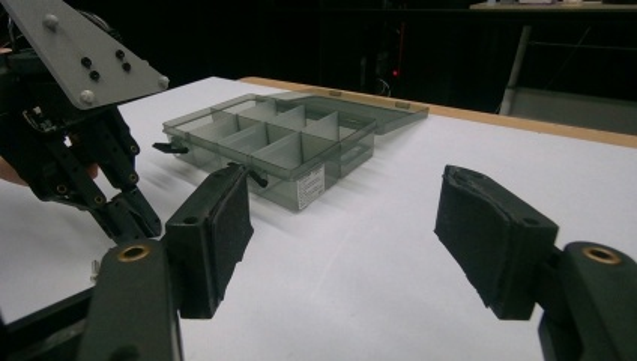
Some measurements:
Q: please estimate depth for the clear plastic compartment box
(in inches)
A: Roughly 12.5 inches from the viewpoint.
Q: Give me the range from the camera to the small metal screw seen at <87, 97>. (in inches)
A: About 6.6 inches from the camera.
